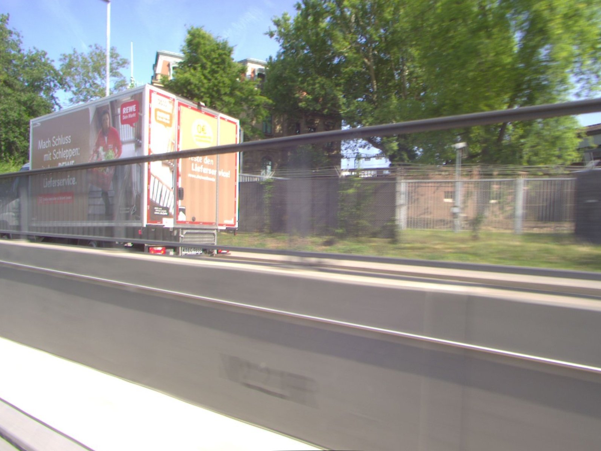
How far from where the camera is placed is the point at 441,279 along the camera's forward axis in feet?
23.4

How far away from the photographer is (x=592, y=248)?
29.5 feet

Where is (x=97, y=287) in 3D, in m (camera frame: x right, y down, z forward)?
(-2.18, 0.64, 4.08)

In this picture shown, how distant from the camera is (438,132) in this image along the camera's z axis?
2.30 meters

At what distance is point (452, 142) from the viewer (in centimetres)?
222

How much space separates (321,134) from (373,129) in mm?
379

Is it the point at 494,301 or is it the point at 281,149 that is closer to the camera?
the point at 281,149

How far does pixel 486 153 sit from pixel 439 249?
13.5 metres

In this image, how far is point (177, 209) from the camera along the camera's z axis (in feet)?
12.1

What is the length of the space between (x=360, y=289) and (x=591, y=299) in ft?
11.9

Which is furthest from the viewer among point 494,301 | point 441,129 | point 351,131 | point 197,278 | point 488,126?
point 494,301

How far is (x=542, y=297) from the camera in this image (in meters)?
5.56

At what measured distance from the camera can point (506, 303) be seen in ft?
16.2

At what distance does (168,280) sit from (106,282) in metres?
1.04

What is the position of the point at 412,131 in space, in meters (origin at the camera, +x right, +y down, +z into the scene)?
(0.71, -0.57, 2.33)

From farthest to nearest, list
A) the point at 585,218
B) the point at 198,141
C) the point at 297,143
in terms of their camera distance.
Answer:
the point at 585,218, the point at 198,141, the point at 297,143

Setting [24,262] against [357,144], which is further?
[24,262]

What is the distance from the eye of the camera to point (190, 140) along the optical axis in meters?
6.34

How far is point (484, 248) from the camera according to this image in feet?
31.9

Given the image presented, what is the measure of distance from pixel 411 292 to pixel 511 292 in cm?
177

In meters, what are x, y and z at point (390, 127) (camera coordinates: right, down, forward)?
(0.60, -0.62, 2.43)

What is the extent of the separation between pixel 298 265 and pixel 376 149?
1.02m

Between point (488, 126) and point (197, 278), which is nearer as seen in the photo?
point (488, 126)
